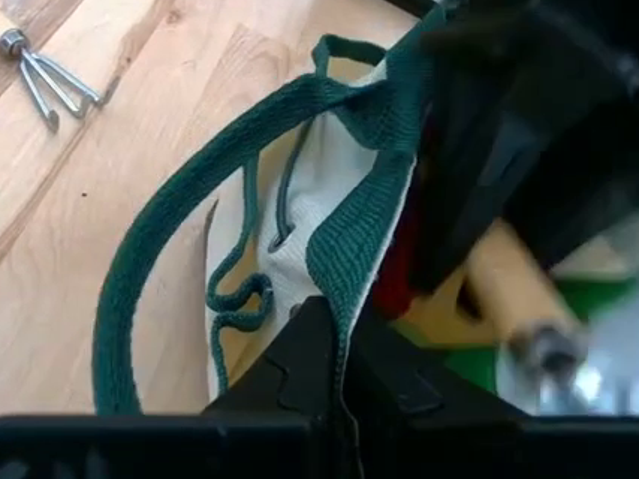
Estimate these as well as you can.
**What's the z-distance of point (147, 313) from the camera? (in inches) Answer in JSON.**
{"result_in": 8.7}

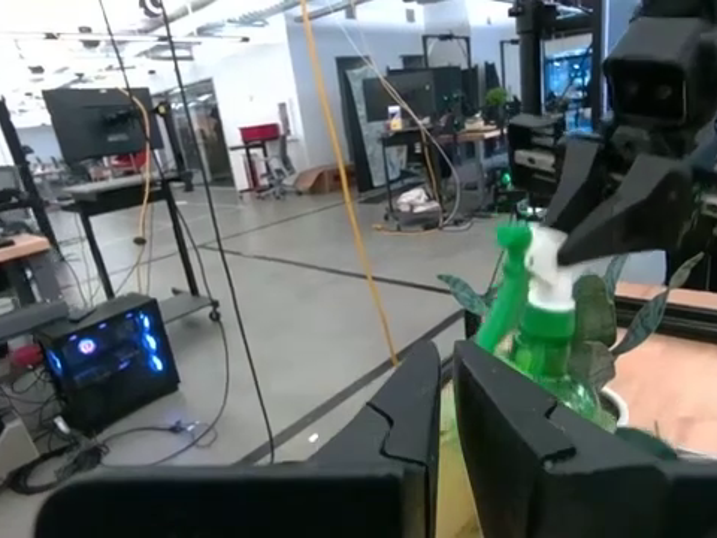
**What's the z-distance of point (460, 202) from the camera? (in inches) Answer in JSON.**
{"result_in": 183.9}

